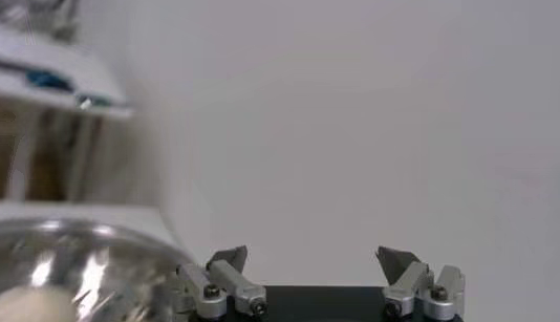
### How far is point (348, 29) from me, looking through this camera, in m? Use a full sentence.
The distance from the camera to point (348, 29) is 0.490 m.

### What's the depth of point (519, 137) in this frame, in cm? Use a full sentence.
In this image, the depth of point (519, 137) is roughly 31.1 cm.

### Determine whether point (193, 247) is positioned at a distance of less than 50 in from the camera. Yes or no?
yes

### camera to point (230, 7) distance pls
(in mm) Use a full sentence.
The estimated depth of point (230, 7) from the camera is 741 mm.

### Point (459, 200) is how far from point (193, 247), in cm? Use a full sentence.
distance from point (193, 247) to point (459, 200) is roughly 59.2 cm

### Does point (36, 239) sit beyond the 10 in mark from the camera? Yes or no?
yes

